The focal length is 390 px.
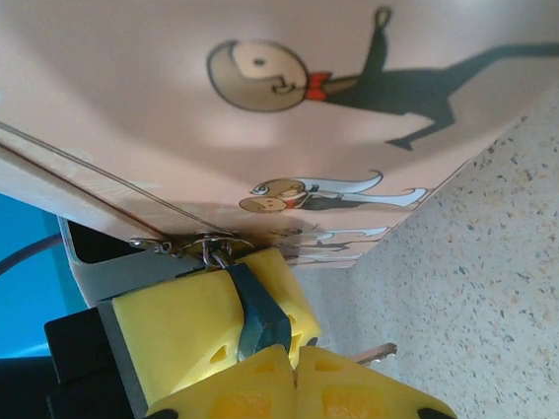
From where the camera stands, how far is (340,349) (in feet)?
1.508

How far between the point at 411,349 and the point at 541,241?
157 mm

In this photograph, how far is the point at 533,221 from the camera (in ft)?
0.479

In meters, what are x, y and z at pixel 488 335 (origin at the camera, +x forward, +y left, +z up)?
(0.186, -0.104, -0.063)

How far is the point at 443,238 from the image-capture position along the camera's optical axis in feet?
0.677

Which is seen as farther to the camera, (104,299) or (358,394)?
(104,299)

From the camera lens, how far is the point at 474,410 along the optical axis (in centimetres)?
21.1

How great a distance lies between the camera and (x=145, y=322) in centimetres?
10.3

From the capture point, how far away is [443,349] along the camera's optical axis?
0.756 feet

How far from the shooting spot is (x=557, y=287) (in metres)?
0.141

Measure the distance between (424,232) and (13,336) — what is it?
75.4 centimetres

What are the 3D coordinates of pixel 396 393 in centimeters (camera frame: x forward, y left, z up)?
(6.6, -2.1, -3.3)

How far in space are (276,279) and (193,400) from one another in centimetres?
4.6

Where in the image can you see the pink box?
(172, 130)

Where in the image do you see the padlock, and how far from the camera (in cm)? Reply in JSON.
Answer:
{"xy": [257, 320], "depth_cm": 9.2}

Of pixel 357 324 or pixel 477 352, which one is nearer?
pixel 477 352

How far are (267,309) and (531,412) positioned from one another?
154mm

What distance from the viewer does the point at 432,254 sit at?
0.221m

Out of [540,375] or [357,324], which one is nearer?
[540,375]
